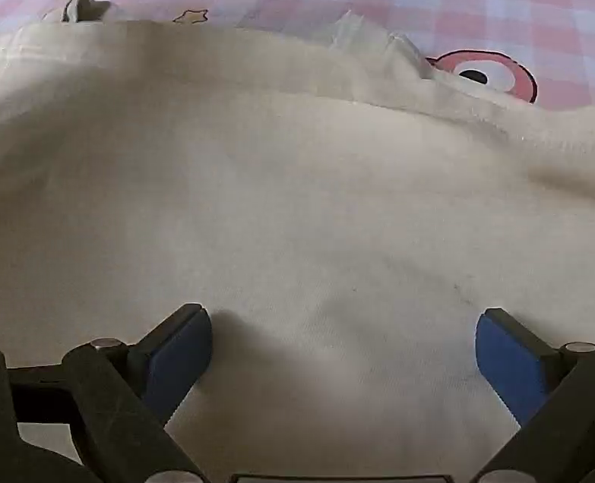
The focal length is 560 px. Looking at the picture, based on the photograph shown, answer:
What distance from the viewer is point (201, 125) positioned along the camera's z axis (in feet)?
0.700

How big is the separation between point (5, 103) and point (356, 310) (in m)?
0.196

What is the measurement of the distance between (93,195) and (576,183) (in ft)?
0.557

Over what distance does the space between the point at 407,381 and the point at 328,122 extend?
0.337 ft

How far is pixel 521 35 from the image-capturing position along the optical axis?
10.15 inches

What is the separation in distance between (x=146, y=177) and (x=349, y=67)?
0.090 meters

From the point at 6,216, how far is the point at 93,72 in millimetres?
85

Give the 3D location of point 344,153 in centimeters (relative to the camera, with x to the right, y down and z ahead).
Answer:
(1.6, -3.1, 19.7)

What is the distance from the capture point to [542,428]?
67mm

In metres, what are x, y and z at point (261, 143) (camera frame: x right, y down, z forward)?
(-0.013, -0.035, 0.204)

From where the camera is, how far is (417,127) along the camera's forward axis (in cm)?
19.6

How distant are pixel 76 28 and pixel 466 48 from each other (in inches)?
7.73

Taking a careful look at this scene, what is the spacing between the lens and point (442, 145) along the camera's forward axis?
0.628 ft

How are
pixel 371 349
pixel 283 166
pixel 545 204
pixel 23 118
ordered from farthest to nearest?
pixel 23 118 > pixel 283 166 > pixel 545 204 > pixel 371 349

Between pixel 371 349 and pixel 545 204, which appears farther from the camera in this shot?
pixel 545 204

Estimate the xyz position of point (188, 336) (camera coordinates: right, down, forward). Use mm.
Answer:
(-25, 22, 127)

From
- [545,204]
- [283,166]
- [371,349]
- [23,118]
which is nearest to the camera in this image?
[371,349]

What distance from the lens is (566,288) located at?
0.512 feet

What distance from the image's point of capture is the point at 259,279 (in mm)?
170

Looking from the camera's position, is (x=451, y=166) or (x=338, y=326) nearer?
(x=338, y=326)

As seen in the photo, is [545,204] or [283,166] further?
[283,166]

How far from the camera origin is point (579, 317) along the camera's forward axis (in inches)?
5.91

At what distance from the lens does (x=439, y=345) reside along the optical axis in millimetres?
151
